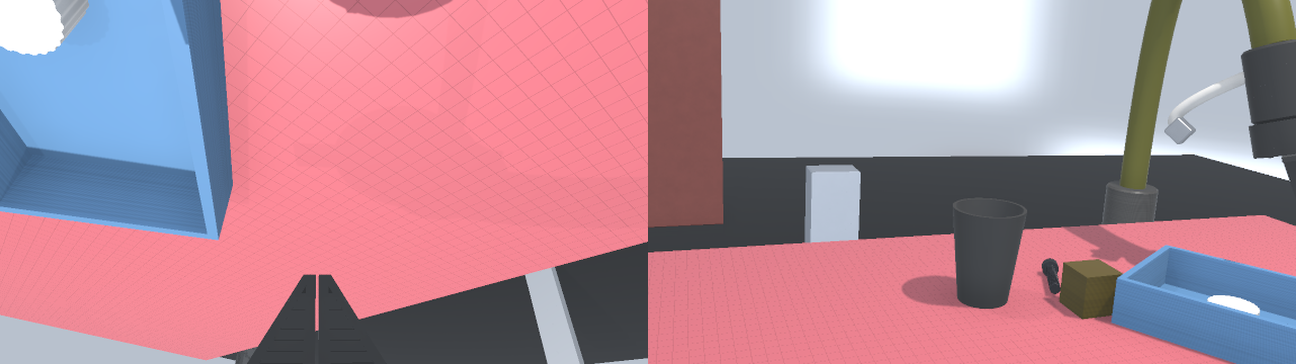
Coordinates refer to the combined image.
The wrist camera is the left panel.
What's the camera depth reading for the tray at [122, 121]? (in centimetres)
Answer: 23
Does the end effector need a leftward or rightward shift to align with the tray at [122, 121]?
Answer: left
